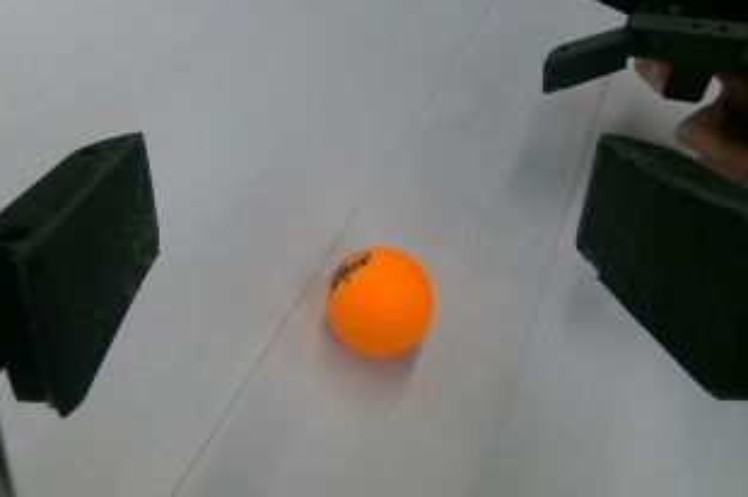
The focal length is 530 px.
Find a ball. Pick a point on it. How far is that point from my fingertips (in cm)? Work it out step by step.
Where the fingertips would meet: at (358, 185), depth ≈ 10.8 cm
Ball: at (380, 302), depth ≈ 17.9 cm
Ahead = object depth - fingertip depth = 17.9 - 10.8 = 7.1 cm
Right of the fingertips ≈ 1.1 cm
Down from the fingertips ≈ 3.7 cm
Straight-line distance = √(ahead² + right² + down²) = √(7.1² + 1.1² + 3.7²) = 8.1 cm
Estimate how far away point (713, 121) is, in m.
0.253
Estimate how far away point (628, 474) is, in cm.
20.2
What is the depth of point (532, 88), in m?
0.325
